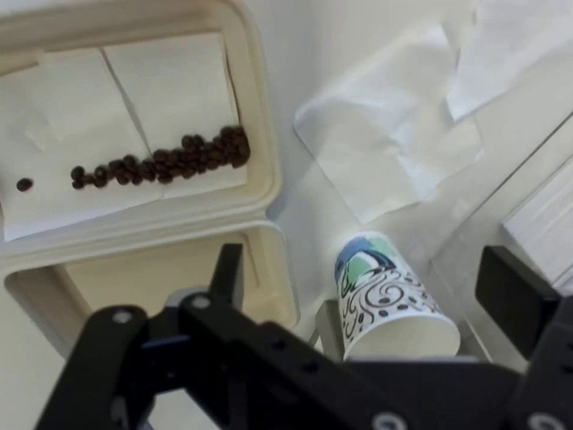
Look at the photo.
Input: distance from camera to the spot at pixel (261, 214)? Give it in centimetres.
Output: 32.9 cm
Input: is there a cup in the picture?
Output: yes, there is
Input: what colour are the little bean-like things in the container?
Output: dark brown
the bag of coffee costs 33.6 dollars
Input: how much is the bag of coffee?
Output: 33.6 dollars
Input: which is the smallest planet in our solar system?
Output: mercury
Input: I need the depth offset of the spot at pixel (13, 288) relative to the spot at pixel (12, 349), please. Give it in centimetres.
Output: -9.6 cm
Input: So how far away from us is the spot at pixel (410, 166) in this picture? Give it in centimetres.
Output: 36.3 cm
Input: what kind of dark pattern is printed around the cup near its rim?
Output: swirls
